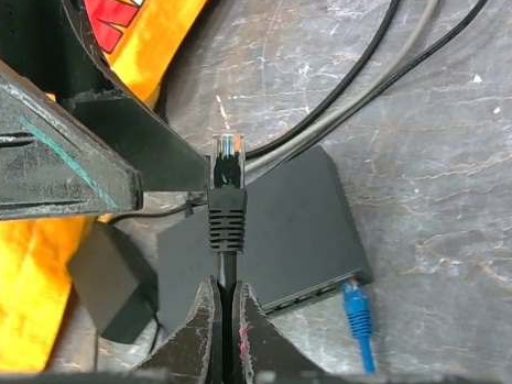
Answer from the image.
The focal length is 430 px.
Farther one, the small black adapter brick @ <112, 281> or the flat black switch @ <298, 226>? The small black adapter brick sits farther back.
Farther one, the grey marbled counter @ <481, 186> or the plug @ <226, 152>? The grey marbled counter sits farther back.
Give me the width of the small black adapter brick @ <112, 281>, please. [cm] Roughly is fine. 7cm
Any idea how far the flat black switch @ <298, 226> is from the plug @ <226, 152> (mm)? It comes to 145mm.
